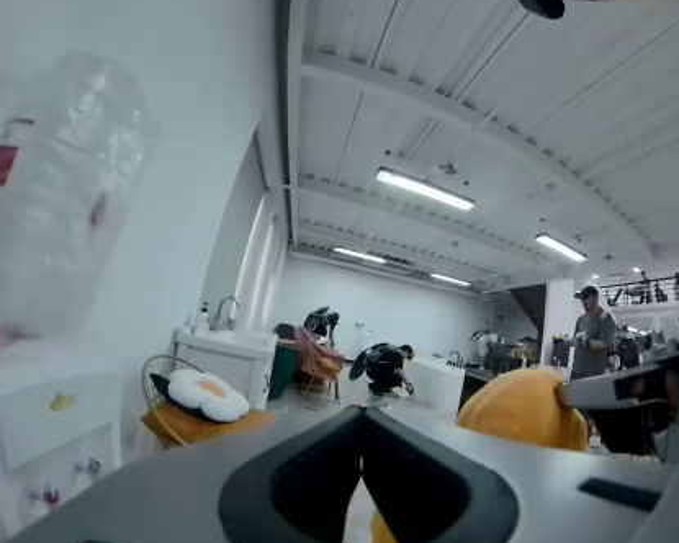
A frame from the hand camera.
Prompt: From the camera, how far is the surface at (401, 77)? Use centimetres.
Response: 164.0 cm

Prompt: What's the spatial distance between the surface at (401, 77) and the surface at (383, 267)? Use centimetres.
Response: 350.2 cm

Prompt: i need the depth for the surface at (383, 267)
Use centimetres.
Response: 480.4 cm

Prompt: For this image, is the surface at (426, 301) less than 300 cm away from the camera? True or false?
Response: false

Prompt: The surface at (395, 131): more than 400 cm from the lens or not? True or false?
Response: false

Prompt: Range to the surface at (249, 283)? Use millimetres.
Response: 3103 mm

